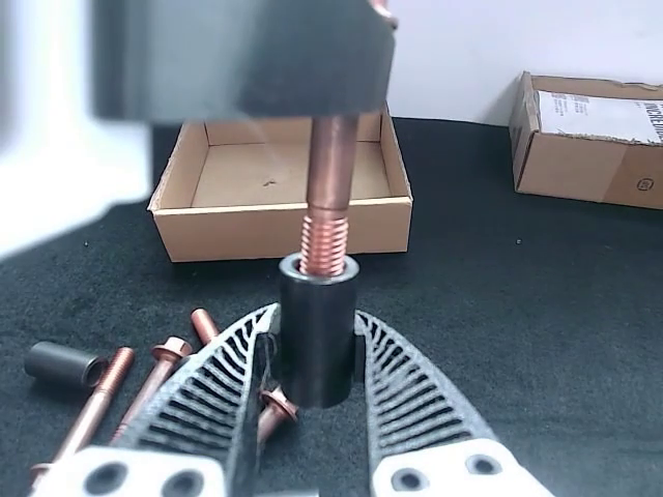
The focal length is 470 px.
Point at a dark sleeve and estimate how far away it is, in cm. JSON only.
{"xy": [61, 362], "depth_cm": 23.5}
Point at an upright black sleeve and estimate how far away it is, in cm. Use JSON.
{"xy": [318, 347], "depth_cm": 11.7}
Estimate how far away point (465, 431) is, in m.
0.09
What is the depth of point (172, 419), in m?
0.09
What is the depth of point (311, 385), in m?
0.12
